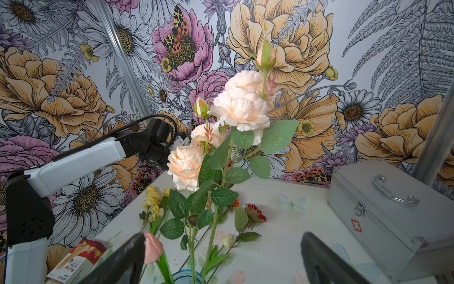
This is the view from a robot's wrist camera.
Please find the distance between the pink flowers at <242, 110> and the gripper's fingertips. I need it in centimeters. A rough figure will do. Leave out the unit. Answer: 12
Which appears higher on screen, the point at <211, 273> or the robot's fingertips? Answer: the robot's fingertips
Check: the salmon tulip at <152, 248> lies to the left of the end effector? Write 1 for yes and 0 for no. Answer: 1
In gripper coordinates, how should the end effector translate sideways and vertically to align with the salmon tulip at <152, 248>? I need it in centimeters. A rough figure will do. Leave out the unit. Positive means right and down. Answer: -11, 16
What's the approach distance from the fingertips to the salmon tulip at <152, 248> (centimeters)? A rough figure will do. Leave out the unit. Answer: 10
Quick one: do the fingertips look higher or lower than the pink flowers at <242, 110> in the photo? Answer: lower
